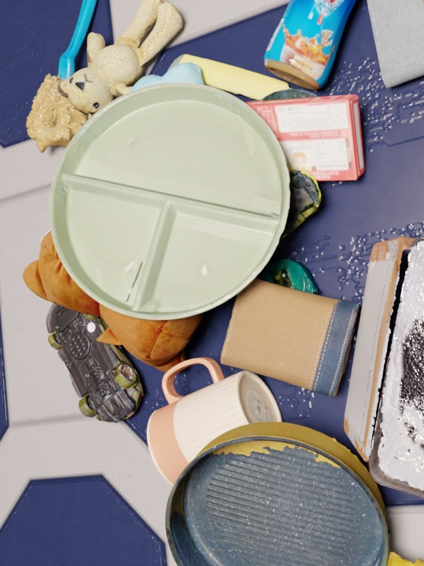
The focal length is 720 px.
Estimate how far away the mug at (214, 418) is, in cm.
69.7
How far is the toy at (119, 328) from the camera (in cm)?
73.7
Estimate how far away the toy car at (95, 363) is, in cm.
79.0
